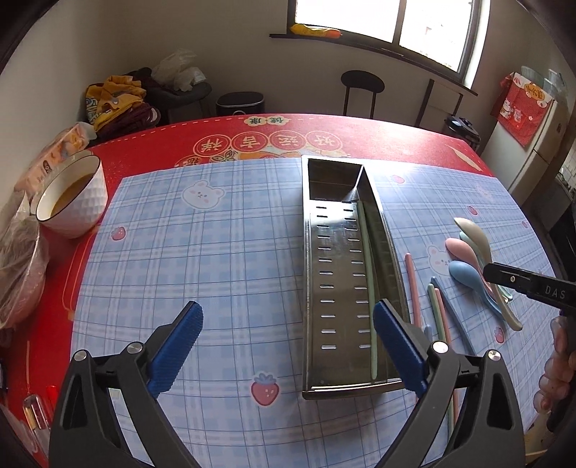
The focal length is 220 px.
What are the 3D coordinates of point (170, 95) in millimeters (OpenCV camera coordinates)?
(-470, -586, 671)

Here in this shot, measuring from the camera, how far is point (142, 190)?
0.301 meters

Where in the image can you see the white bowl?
(73,200)

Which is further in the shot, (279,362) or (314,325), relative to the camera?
(314,325)

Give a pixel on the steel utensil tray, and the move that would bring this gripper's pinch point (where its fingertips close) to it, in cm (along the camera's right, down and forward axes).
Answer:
(338,273), offset (5.7, 0.2, 10.5)

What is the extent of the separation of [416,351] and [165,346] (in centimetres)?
9.9

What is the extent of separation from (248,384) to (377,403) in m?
0.122

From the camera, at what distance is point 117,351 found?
161 millimetres

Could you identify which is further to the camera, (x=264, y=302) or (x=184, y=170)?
(x=184, y=170)

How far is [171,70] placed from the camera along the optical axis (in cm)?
64.6

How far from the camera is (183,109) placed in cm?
90.3

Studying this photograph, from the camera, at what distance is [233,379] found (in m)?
0.166

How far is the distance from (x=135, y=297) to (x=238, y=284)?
123 mm

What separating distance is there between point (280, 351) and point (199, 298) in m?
0.096

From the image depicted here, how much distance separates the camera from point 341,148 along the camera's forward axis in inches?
15.52

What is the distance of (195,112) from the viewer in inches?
37.54

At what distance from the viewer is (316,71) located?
927 millimetres

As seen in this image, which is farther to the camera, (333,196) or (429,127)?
(429,127)

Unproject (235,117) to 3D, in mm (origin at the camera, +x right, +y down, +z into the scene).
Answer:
(-122, -291, 462)

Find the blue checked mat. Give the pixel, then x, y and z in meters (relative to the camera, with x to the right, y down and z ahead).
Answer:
(202, 259), at (-0.094, 0.023, 0.236)
